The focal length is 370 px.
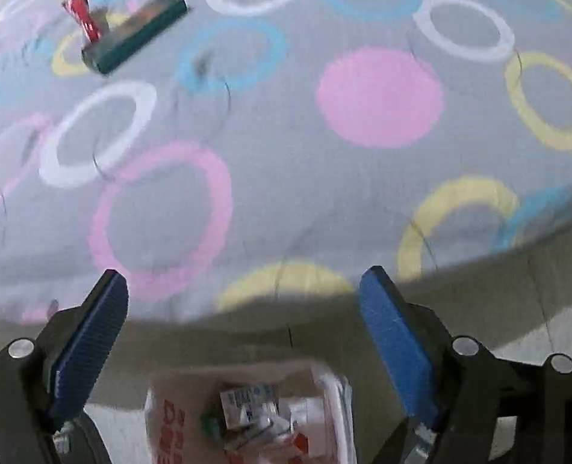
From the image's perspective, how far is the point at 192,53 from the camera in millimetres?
291

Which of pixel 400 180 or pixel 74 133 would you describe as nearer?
pixel 400 180

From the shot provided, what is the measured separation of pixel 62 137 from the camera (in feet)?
0.86

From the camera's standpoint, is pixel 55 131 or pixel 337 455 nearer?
pixel 55 131

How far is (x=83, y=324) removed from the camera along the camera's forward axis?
0.08 meters

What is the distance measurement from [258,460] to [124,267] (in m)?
0.47

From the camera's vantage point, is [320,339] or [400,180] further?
[320,339]

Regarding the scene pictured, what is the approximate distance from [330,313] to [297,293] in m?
0.04

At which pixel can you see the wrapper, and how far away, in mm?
(83, 17), 302 mm

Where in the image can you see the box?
[134,32]

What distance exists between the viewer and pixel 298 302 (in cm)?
22.0

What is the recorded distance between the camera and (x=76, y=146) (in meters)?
0.26

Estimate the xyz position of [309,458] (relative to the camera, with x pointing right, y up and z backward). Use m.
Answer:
(0.042, -0.338, -0.475)

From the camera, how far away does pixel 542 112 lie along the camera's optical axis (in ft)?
0.76

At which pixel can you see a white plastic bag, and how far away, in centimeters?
(253, 449), 52.4 centimeters

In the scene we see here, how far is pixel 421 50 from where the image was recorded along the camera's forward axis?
0.879ft

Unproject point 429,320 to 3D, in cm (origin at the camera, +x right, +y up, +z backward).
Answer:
(3.9, -2.5, -9.3)

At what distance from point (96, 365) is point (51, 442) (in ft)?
0.12

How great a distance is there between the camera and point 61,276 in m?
0.22

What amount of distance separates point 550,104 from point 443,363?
273mm
